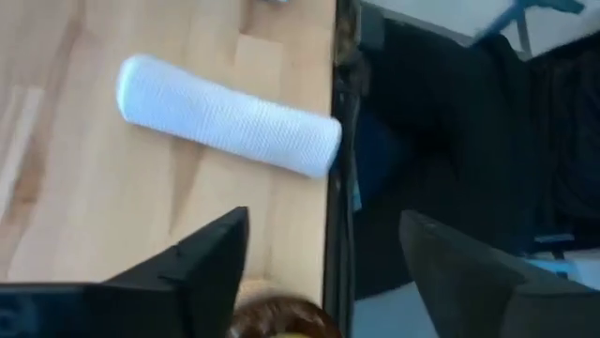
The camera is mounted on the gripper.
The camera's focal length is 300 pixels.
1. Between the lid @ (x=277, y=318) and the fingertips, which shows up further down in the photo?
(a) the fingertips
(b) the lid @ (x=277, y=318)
(b)
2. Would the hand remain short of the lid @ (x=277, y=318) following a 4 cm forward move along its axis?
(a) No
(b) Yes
(a)
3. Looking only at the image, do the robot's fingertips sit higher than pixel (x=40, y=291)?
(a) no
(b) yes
(b)
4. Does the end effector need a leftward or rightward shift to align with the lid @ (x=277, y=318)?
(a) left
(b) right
(a)
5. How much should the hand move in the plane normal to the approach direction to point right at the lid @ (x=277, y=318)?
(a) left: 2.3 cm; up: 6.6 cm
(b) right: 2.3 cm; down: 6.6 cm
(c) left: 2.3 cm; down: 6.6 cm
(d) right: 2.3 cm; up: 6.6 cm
(c)
